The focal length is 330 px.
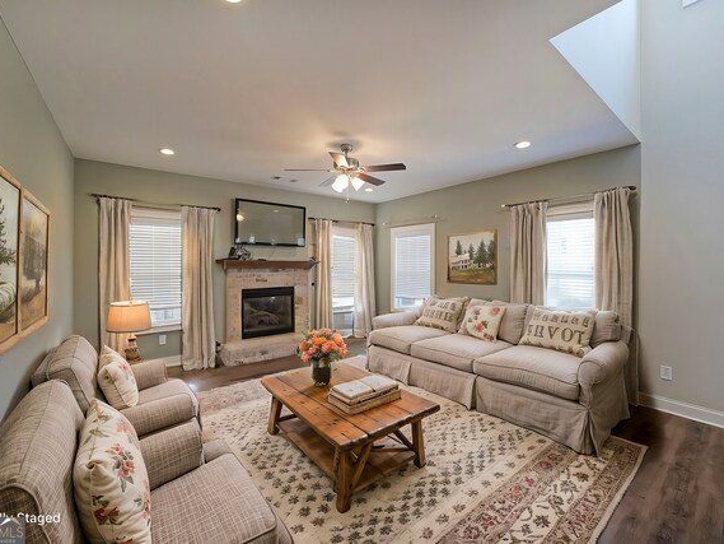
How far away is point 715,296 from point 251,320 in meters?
5.18

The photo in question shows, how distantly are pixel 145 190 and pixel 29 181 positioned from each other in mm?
2293

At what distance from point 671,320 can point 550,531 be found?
254 cm

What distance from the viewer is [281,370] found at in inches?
169

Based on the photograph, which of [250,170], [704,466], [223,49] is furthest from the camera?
[250,170]

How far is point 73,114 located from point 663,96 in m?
5.20

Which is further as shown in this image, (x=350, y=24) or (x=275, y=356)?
(x=275, y=356)

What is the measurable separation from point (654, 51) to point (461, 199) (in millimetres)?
2396

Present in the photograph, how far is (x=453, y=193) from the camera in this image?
16.7 feet

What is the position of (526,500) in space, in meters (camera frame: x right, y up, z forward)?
(0.99, -1.38, 2.03)

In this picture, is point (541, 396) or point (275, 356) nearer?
point (541, 396)

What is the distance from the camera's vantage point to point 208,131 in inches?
117

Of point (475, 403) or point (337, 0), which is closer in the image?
point (337, 0)

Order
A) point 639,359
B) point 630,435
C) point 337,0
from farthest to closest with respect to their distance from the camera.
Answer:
1. point 639,359
2. point 630,435
3. point 337,0

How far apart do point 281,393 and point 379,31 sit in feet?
7.99

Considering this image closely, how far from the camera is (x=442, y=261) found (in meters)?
5.26

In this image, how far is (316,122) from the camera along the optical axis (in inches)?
110

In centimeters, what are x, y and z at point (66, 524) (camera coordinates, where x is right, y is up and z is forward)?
(-82, -70, 89)

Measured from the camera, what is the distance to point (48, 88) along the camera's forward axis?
7.11ft

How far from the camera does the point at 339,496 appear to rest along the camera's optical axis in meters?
1.92

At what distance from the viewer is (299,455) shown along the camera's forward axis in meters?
2.41

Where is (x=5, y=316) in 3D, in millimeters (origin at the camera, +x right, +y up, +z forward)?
(-1577, -197, 1405)

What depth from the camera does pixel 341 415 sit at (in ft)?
7.13
